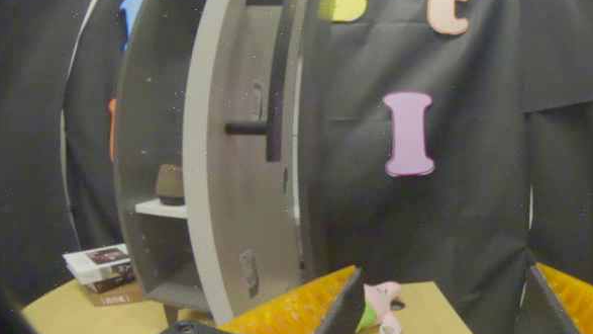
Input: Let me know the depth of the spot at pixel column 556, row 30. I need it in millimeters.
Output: The depth is 725 millimeters.
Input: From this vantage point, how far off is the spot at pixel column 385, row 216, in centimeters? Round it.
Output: 108 centimeters or so.
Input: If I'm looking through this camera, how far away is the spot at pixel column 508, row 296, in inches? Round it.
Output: It's about 40 inches away.
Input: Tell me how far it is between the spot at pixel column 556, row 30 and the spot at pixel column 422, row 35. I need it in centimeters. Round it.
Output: 47 centimeters or so.
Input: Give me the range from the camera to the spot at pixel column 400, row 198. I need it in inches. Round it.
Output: The camera is 42 inches from the spot at pixel column 400, row 198.
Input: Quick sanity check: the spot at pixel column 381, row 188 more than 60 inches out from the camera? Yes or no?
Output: No
